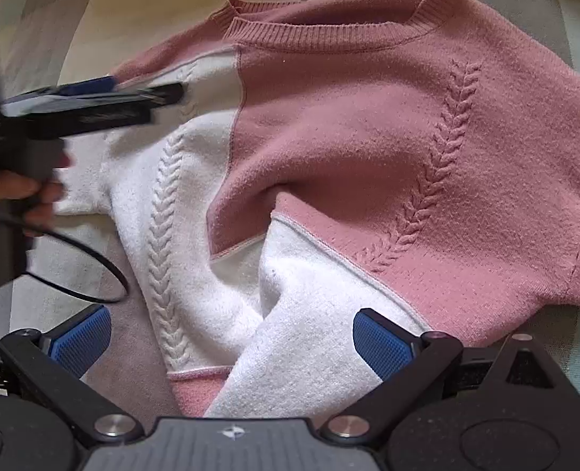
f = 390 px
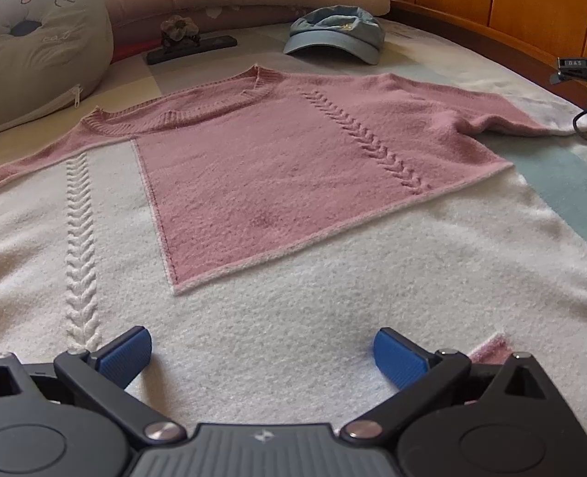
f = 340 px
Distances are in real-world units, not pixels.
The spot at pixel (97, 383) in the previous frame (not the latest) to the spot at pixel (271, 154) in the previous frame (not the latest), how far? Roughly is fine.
279mm

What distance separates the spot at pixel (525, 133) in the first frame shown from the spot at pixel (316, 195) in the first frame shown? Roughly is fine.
162mm

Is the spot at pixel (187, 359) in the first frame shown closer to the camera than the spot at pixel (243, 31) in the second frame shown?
yep

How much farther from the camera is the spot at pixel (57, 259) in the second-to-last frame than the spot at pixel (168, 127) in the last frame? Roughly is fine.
88mm

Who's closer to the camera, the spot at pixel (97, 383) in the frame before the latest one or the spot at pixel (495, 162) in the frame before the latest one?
the spot at pixel (495, 162) in the frame before the latest one

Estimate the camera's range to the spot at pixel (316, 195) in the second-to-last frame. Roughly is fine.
282mm

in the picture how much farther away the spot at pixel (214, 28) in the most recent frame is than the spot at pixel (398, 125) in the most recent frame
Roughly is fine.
357mm

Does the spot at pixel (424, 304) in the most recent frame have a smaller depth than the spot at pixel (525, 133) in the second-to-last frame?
yep

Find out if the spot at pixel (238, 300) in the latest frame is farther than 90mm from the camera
yep

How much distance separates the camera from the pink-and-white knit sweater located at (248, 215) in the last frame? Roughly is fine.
208mm

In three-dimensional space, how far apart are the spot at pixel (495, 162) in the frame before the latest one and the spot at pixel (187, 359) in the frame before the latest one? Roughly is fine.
269mm

